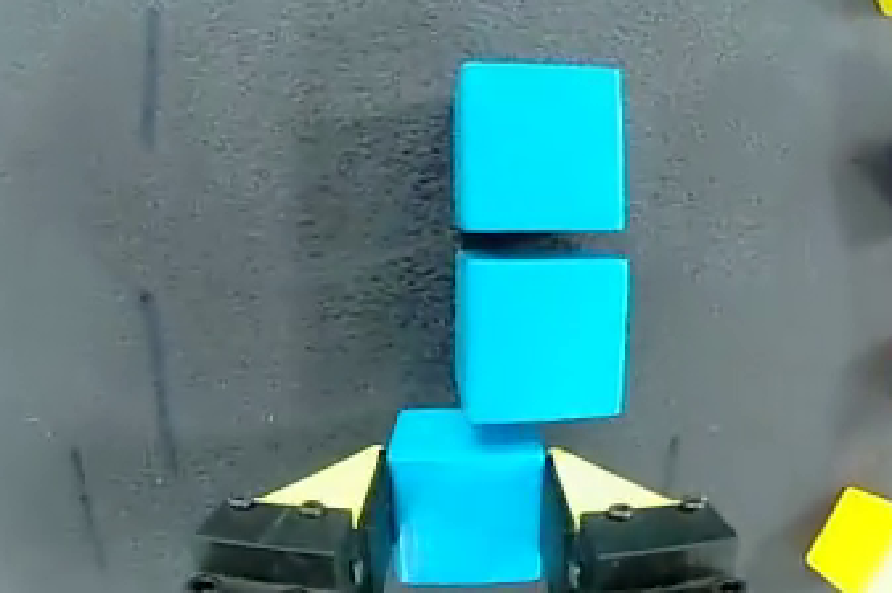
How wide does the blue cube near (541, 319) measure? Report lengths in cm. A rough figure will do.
about 3 centimetres
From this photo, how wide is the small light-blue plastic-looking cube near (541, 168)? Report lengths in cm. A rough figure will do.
about 3 centimetres
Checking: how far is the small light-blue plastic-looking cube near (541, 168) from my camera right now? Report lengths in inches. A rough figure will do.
about 4 inches
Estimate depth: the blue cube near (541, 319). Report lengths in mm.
about 98 millimetres
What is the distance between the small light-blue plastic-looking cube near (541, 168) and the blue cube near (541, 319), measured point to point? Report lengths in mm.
about 27 millimetres
